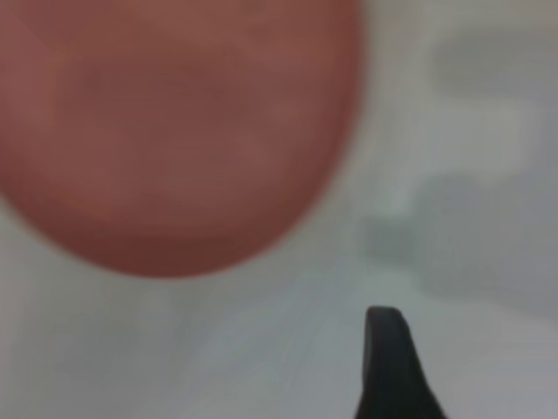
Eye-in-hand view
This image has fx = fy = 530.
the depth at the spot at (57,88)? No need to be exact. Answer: 27 cm
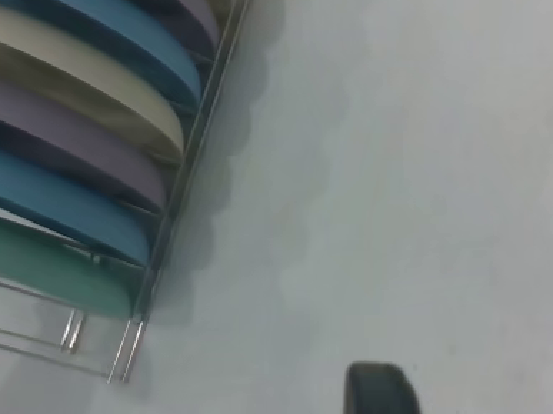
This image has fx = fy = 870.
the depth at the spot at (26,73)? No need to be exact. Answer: 45 cm
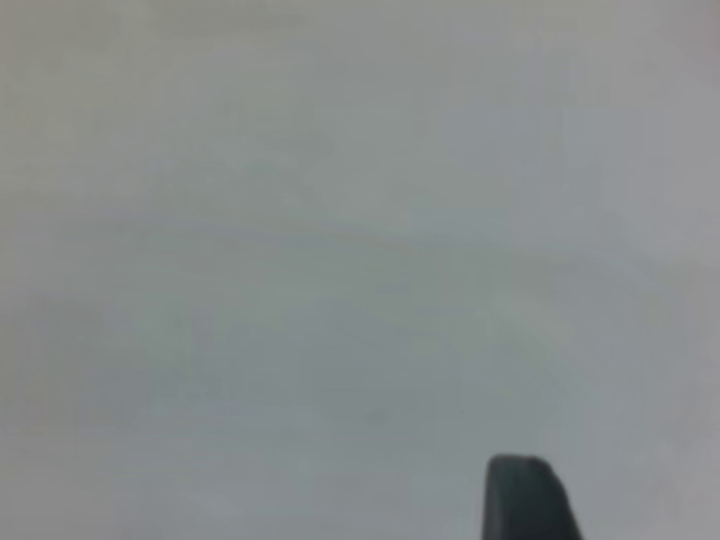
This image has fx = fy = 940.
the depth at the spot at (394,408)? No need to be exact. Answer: 46 cm
